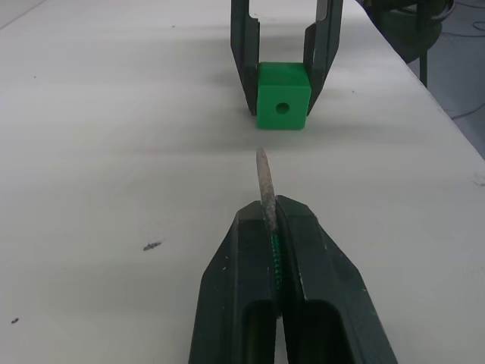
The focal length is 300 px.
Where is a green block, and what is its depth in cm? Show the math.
Location: (283, 85)
Opposite edges: (282, 129), (284, 63)
Size in pixels = √((284 − 282)² + (129 − 63)²) = 66 px
Actual size ≈ 3.8 cm
Depth = focal length × actual size / size in pixels = 300 × 3.8 / 66 = 17.3 cm
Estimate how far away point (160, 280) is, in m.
0.113
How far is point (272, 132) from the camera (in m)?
0.175
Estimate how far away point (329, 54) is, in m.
0.160
